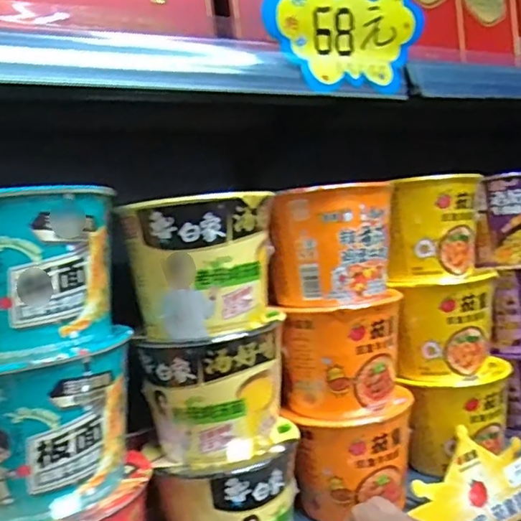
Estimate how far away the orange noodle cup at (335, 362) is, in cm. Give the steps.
Edge pixels: (341, 306), (341, 420)
Real size ~ 11.1 cm
Size in pixels = 420 - 306 = 114 px
Focal length ~ 550 px
Distance from the camera = focal length * real size / size in pixels = 550 * 11.1 / 114 = 53.6 cm
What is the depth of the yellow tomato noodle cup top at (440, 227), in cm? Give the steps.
Edge pixels: (434, 175), (434, 278)
Real size ~ 10.9 cm
Size in pixels = 278 - 175 = 103 px
Distance from the camera = focal length * real size / size in pixels = 550 * 10.9 / 103 = 58.2 cm
